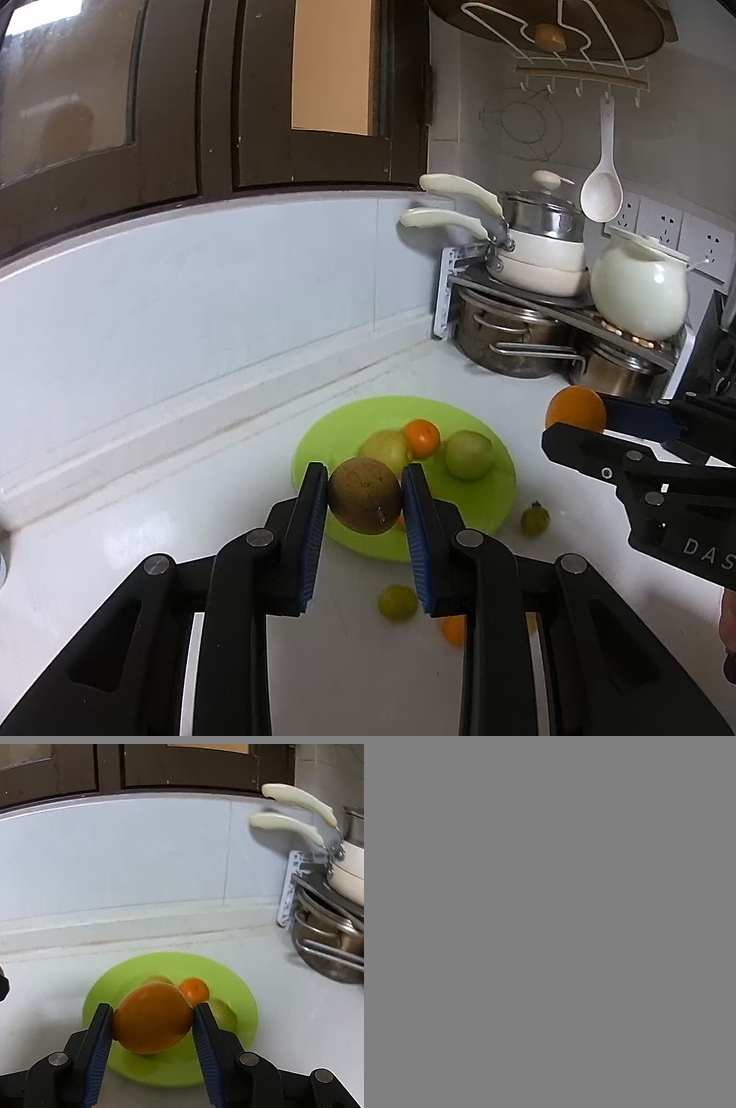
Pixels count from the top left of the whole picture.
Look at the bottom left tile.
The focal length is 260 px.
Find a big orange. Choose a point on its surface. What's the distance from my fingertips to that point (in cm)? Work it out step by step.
Where the fingertips would meet: at (155, 1011), depth: about 12.9 cm
Big orange: at (152, 1023), depth: about 10.7 cm
Ahead = object depth - fingertip depth = 10.7 - 12.9 = -2.2 cm
Right of the fingertips: about -0.1 cm
Down from the fingertips: about -0.1 cm
Total distance = sqrt(ahead^2 + right^2 + down^2) = sqrt((-2.2)^2 + (-0.1)^2 + (-0.1)^2) = 2.2 cm
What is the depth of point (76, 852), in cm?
39.1
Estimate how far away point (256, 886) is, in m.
0.475
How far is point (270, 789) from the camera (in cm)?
31.8
